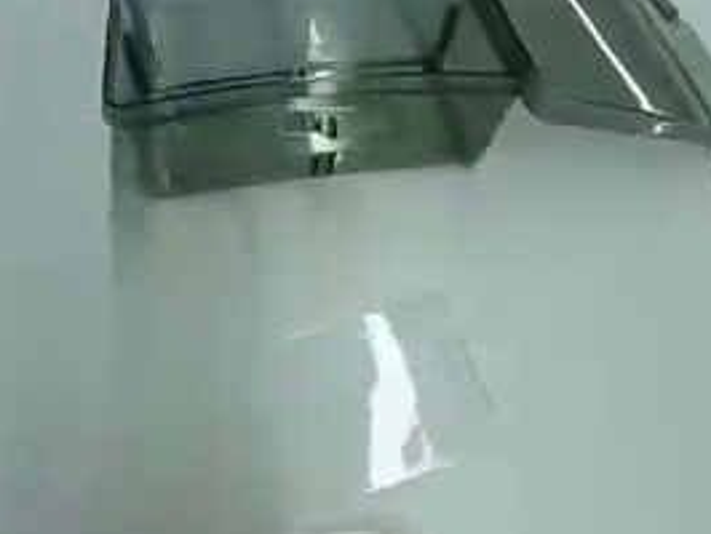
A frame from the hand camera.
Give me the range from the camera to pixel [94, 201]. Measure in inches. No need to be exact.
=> 7 inches
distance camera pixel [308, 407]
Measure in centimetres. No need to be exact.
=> 15 centimetres
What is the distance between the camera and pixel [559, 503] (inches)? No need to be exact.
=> 6 inches
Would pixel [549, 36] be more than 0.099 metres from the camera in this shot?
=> Yes
